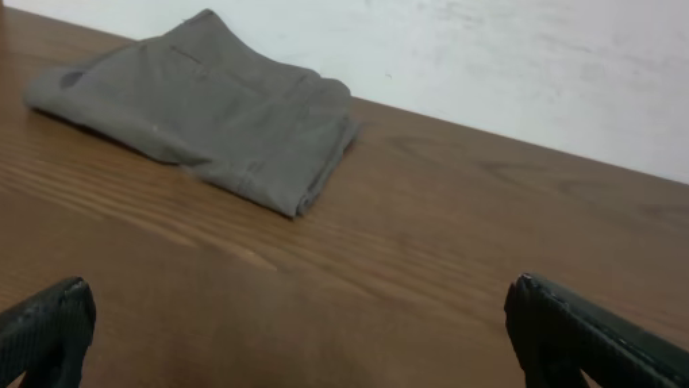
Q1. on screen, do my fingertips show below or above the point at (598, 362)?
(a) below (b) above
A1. (b)

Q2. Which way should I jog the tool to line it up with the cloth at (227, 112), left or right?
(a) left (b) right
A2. (a)

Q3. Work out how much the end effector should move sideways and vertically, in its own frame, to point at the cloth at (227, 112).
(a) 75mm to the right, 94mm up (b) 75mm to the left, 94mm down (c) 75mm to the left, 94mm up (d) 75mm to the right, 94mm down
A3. (b)

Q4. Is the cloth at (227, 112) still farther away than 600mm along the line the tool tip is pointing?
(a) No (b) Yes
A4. (a)

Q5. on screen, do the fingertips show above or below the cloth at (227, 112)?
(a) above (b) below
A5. (b)

